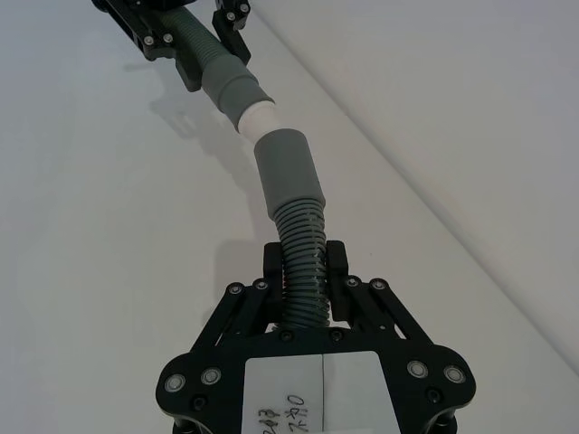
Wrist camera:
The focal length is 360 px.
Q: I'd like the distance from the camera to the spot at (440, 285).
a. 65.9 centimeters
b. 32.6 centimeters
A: b. 32.6 centimeters
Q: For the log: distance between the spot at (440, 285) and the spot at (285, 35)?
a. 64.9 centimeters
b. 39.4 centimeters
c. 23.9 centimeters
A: b. 39.4 centimeters
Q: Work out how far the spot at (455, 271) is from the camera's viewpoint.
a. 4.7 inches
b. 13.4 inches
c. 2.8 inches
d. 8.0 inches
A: b. 13.4 inches
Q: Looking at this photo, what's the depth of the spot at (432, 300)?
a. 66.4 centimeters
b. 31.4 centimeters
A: b. 31.4 centimeters
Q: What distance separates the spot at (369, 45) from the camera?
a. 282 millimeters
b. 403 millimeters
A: b. 403 millimeters
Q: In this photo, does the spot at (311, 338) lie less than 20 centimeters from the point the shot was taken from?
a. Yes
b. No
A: a. Yes
